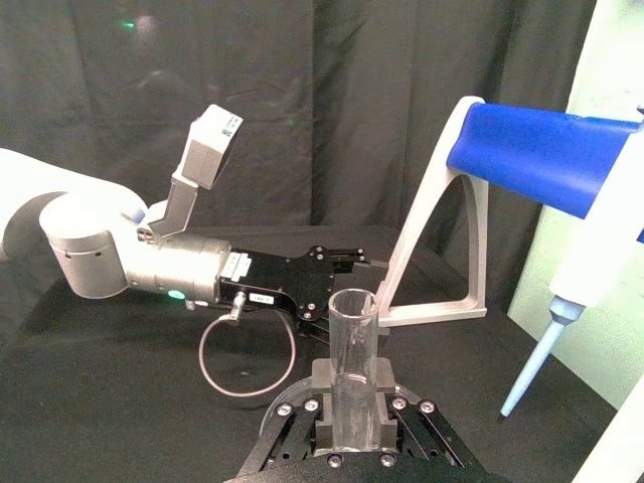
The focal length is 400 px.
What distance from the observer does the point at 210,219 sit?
2.563 feet

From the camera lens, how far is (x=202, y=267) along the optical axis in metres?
0.336

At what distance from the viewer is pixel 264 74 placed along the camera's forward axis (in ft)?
2.229

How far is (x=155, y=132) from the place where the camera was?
695mm

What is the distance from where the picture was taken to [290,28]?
0.655 meters

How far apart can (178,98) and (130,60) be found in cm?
9.1

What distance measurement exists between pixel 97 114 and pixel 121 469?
58.7 centimetres

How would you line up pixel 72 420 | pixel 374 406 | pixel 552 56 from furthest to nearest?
1. pixel 552 56
2. pixel 72 420
3. pixel 374 406

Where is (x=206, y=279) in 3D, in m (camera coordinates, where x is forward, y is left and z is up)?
(0.335, 0.097, -0.031)

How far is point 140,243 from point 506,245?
0.787 metres

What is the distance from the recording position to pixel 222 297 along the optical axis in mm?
350

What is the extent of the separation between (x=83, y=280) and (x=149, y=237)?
0.077 metres

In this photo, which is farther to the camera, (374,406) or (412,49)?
(412,49)

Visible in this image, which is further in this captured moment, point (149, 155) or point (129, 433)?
point (149, 155)

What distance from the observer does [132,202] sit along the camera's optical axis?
0.376 m

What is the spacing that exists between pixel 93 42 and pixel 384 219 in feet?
1.997

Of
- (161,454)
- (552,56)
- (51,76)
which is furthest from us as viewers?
(552,56)

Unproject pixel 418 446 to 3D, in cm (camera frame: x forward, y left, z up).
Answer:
(12.1, -3.0, -6.2)

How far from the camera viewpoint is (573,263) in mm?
245

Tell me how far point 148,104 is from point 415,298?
54.6 centimetres

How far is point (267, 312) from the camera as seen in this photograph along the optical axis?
1.664 ft

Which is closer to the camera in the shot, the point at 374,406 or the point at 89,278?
the point at 374,406

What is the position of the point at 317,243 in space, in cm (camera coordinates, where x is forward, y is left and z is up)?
(73.4, 0.7, -0.1)
